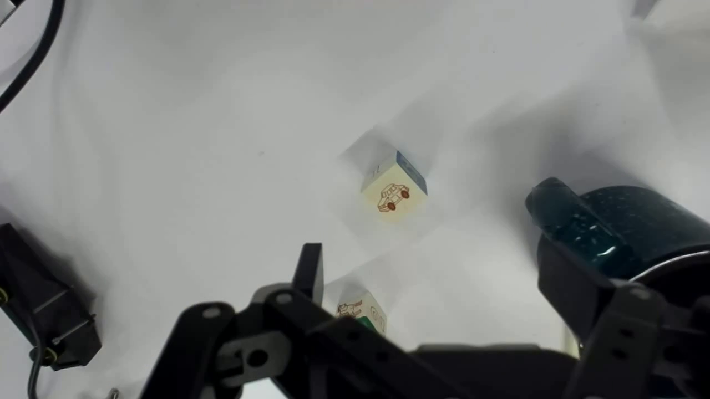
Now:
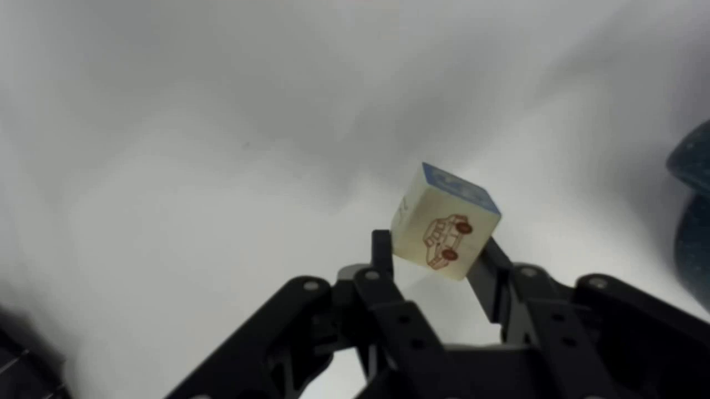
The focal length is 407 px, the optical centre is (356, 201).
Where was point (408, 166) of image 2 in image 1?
[374, 179]
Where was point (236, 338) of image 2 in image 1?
on the gripper
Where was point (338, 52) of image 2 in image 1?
[334, 99]
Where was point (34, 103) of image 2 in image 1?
[109, 104]
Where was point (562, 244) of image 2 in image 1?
[471, 241]
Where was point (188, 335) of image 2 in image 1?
[199, 284]
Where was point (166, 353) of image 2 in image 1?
[179, 297]
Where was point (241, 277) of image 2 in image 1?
[246, 244]
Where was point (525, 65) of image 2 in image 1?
[454, 123]
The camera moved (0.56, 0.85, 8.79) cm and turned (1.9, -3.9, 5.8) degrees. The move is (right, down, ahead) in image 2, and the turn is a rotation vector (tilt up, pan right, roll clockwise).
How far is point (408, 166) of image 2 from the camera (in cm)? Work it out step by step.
Match in image 1: (374, 179)
Lens distortion: small
Without the rotation = (374, 179) rotated by (-1.9, 3.9, -5.8) degrees = (400, 189)
Parallax in y = 189 - 166 = 23 px
Pixels from centre = 189 - 201 = -12 px
Depth = (focal length · move down - pixels from centre · move ahead) / parallax = (407 · 0.85 - (-12) · 8.79) / 23 = (345.95 - (-105.48)) / 23 = 451.43 / 23 = 19.6 cm
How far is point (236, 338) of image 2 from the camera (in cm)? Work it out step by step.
Match in image 1: it moves with the camera, so can't triangulate
Estimated depth ≈ 9.8 cm
